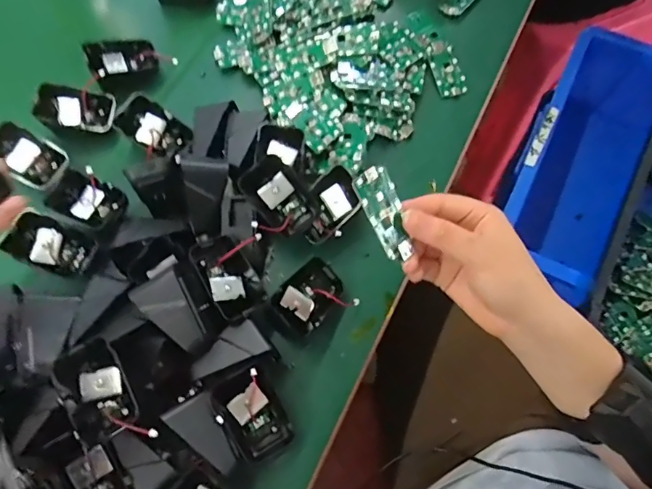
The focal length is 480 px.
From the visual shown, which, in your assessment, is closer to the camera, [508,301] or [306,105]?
[508,301]

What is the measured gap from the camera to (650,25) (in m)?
0.976

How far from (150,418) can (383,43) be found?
1.376 ft

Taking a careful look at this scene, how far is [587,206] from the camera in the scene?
70.8 cm

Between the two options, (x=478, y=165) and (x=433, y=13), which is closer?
(x=433, y=13)

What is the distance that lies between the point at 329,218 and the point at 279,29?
21.8 cm

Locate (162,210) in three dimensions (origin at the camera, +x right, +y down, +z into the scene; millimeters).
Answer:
(-144, -30, 423)

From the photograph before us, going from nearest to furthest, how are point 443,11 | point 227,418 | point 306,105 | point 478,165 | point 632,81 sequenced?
1. point 227,418
2. point 306,105
3. point 443,11
4. point 632,81
5. point 478,165

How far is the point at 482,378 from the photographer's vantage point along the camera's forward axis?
493 millimetres

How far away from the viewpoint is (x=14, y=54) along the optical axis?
0.626 m

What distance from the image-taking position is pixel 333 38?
48.7 centimetres

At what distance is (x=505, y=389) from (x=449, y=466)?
99mm

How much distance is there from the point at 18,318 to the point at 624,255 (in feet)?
1.904

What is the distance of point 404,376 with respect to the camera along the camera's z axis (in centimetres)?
65.6

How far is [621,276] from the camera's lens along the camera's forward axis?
50.8 centimetres

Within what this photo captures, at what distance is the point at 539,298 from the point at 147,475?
0.989 ft

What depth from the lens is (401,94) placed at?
1.595 ft

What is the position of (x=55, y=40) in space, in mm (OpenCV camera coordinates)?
(-365, -275, 649)

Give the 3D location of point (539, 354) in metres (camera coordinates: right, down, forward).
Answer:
(0.152, 0.079, 0.344)

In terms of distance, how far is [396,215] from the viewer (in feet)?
1.068

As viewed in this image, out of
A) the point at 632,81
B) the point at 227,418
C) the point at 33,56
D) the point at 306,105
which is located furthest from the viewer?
the point at 632,81

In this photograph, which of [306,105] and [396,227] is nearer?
[396,227]

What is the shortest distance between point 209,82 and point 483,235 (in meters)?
0.340
